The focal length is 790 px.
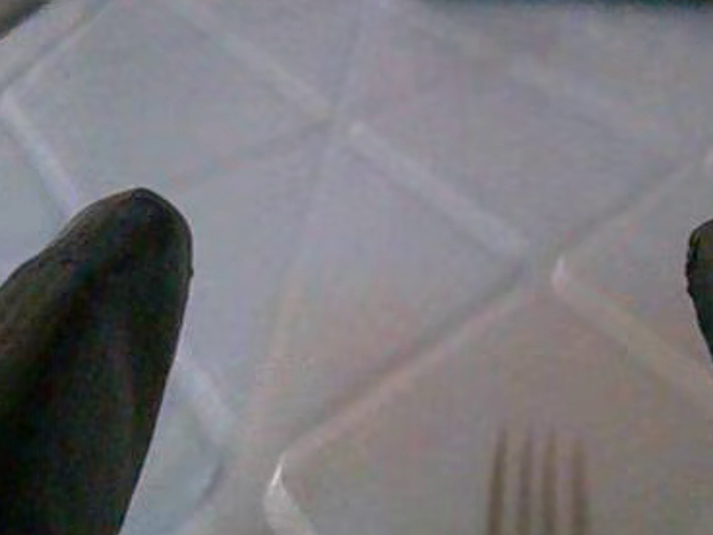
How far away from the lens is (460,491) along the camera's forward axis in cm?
16.8

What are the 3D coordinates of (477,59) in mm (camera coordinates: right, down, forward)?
(55, -94, 345)

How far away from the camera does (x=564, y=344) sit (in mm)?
204

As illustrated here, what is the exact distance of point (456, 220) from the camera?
0.799 feet

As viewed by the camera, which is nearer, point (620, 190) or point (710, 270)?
point (710, 270)

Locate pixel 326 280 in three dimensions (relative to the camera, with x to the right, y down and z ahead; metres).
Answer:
(-0.008, 0.003, 0.218)

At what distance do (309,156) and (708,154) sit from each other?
15.0 centimetres

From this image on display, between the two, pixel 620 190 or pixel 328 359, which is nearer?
pixel 328 359

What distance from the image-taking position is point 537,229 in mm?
242

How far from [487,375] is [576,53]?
22.0 centimetres

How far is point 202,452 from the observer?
0.172 m

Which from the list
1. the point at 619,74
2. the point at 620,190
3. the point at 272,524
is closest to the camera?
the point at 272,524

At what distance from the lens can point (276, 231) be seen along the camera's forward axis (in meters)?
0.234

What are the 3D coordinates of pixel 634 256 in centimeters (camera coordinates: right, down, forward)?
(8.4, -0.3, 23.5)

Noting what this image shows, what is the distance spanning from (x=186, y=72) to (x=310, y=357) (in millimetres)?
172

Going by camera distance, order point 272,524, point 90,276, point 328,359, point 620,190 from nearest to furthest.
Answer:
point 90,276 < point 272,524 < point 328,359 < point 620,190

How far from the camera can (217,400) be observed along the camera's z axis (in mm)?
183

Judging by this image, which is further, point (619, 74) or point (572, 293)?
point (619, 74)

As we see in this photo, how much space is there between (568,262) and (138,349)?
0.170 meters

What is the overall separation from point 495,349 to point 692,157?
0.136 metres

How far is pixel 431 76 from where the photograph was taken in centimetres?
32.7

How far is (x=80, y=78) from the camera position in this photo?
1.023ft

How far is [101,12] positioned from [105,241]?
13.04 inches
